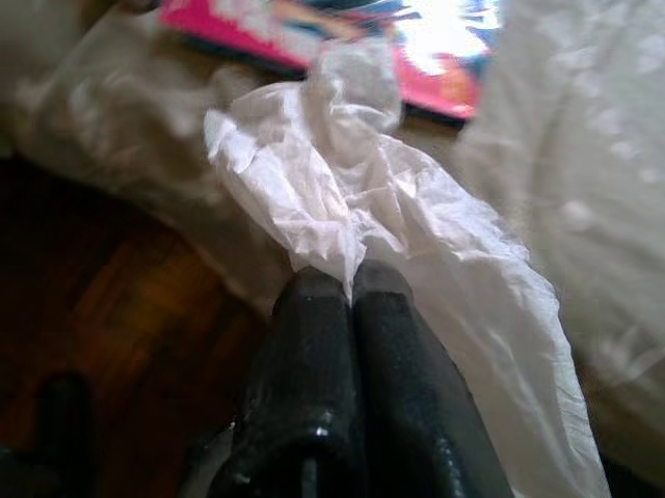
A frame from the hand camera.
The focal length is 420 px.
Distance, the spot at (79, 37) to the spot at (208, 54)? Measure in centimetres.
About 9.3 cm
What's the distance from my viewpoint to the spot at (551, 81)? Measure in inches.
About 10.9 in
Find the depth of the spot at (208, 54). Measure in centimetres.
About 27.1 cm
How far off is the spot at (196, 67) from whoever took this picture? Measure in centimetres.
About 27.2 cm
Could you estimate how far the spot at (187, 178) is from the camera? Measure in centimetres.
About 30.7 cm
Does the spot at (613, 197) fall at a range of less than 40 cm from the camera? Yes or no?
Yes
